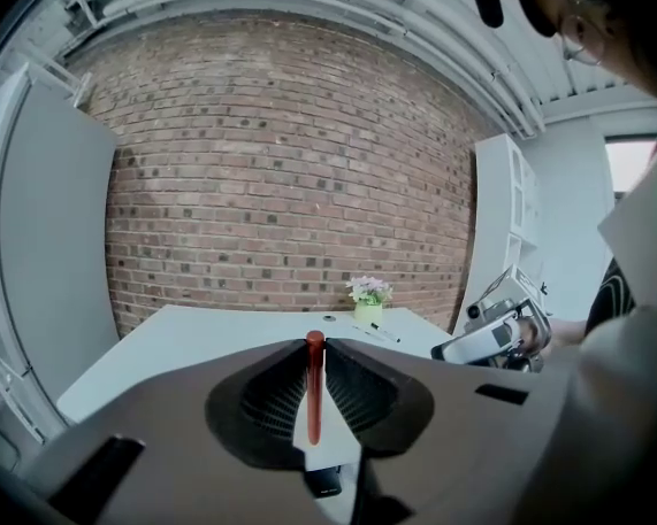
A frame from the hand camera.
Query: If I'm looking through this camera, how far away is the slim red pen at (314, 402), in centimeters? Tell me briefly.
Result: Measured from the camera, the slim red pen at (314, 402) is 11.5 centimetres away.
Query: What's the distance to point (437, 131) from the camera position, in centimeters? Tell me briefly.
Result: Point (437, 131) is at a depth of 88.1 centimetres.
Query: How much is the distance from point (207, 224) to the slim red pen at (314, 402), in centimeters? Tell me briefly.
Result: The straight-line distance between point (207, 224) and the slim red pen at (314, 402) is 75.0 centimetres.
